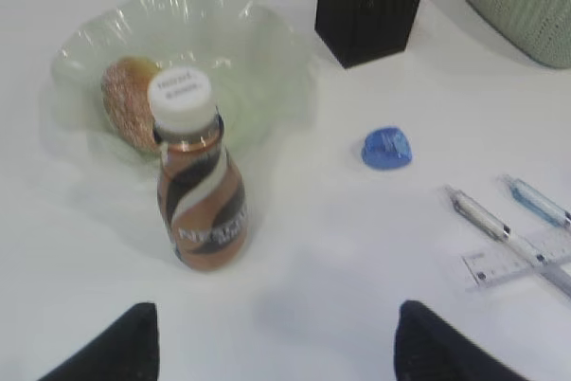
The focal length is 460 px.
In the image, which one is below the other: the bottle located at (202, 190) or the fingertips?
In the image, the fingertips are below the bottle located at (202, 190).
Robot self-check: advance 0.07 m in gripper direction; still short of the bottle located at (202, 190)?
yes
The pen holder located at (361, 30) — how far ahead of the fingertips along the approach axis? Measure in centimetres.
37.6 cm ahead.
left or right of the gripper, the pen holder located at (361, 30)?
From what I can see, right.
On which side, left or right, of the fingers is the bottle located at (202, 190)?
Left, I think.
